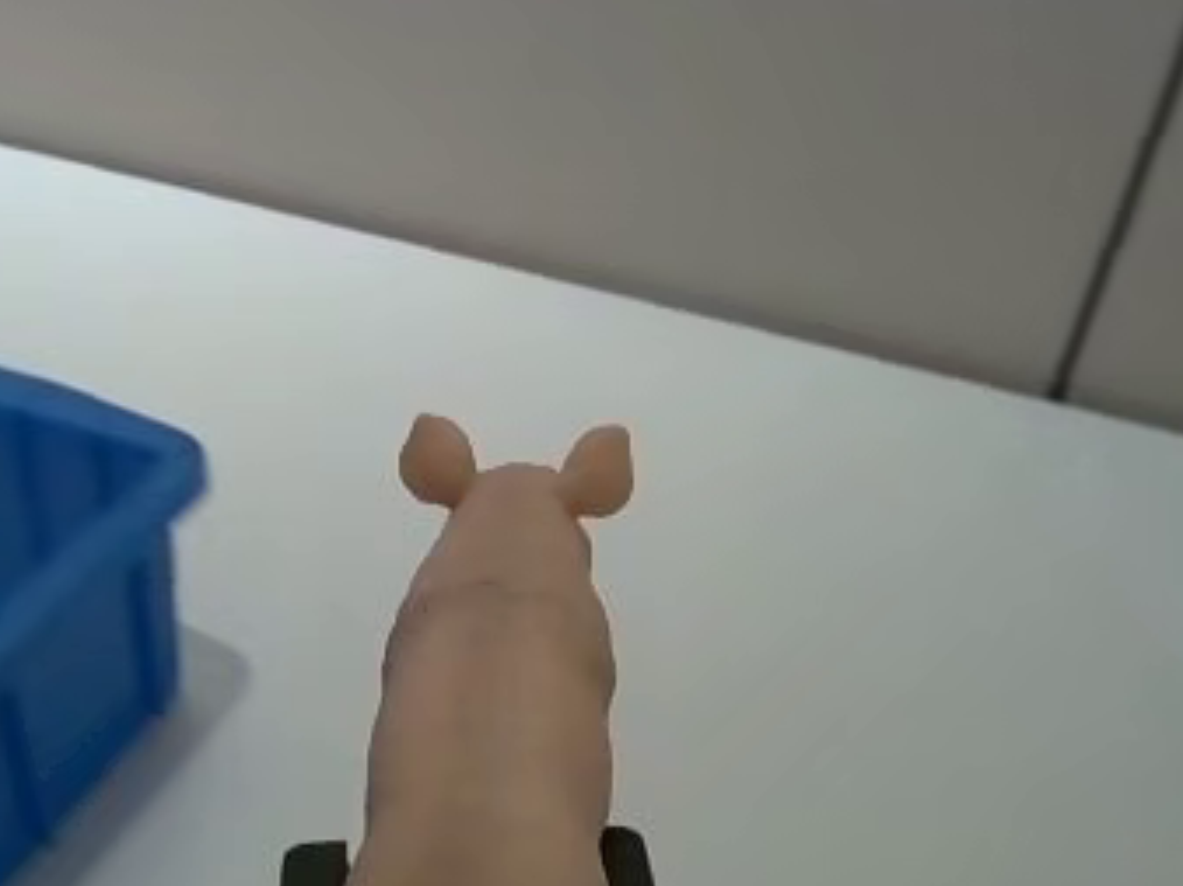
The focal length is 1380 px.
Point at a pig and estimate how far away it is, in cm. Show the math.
Pixel: (488, 740)
Edge pixels: (368, 782), (609, 796)
Size in pixels = √((609 - 368)² + (796 - 782)²) = 241 px
Actual size ≈ 2.8 cm
Depth = focal length × actual size / size in pixels = 1380 × 2.8 / 241 = 16.0 cm
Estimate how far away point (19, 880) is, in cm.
30.8
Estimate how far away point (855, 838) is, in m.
0.330
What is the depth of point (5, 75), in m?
0.616
